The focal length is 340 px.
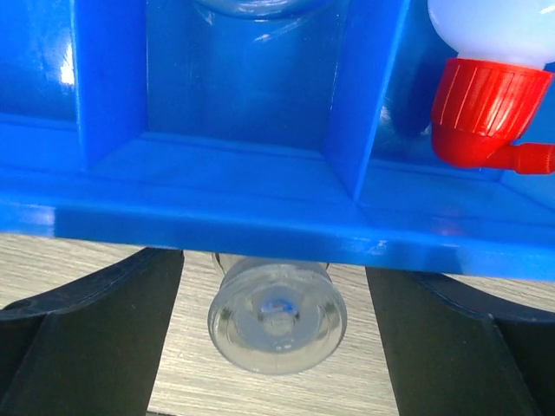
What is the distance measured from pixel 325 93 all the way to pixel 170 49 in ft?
0.225

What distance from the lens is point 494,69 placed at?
11.0 cm

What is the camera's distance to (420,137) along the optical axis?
6.41 inches

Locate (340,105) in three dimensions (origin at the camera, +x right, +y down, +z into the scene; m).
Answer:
(0.025, -0.042, 0.138)

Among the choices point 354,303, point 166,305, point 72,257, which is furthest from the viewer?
point 354,303

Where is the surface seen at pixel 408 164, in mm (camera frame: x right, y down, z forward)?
(64, -21, 166)

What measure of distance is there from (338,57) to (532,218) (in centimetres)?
9.7

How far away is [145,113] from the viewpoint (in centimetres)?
14.7

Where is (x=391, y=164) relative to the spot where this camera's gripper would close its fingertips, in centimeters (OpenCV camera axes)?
(5.6, -3.9, 1.2)

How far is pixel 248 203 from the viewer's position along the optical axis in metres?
0.090

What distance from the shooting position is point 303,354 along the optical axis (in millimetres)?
96

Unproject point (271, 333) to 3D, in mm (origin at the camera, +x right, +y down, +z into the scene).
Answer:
(-2, 35, 95)

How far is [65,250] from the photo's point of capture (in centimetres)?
17.8

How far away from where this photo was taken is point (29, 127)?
0.132 meters

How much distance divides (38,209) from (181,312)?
0.138 m

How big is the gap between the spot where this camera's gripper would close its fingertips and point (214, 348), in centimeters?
10.3

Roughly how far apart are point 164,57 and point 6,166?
77 mm

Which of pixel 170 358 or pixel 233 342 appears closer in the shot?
pixel 233 342

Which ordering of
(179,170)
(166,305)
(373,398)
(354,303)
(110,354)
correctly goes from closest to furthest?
1. (110,354)
2. (179,170)
3. (166,305)
4. (354,303)
5. (373,398)

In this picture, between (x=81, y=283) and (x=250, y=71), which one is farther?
(x=250, y=71)

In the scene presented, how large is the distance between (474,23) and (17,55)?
0.173 meters

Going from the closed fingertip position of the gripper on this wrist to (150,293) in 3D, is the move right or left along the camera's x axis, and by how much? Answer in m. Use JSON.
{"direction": "left", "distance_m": 0.041}

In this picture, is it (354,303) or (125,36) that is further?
(354,303)

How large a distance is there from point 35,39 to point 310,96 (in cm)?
11.5

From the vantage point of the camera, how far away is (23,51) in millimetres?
138

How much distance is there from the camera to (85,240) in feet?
0.263

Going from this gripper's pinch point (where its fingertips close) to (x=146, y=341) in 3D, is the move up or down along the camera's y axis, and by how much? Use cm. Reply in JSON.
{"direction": "down", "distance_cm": 2.6}
